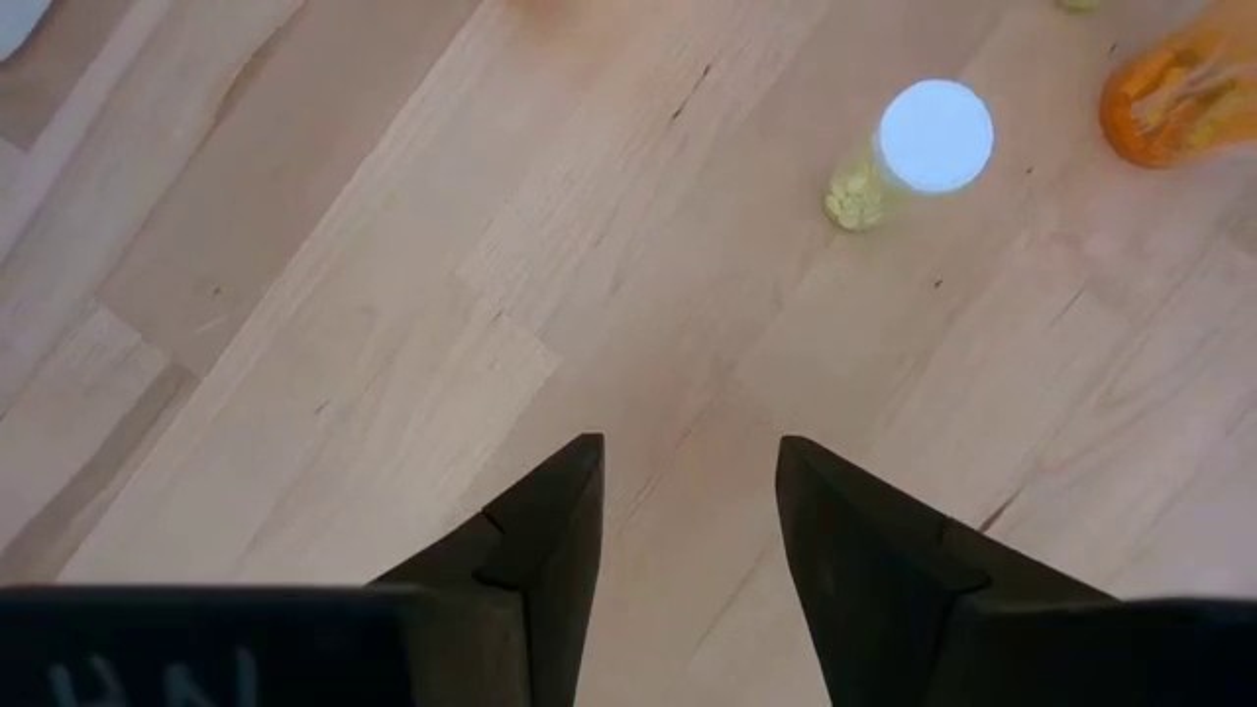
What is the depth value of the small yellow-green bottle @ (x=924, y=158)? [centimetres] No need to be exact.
Roughly 15 cm from the viewpoint.
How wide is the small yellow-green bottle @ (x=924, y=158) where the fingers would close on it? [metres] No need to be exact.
Around 0.02 m, I'd say.
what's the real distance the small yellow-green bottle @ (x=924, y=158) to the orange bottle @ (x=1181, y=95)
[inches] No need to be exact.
~5 in
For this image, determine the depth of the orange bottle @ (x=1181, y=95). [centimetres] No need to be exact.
I'd say 19 cm.
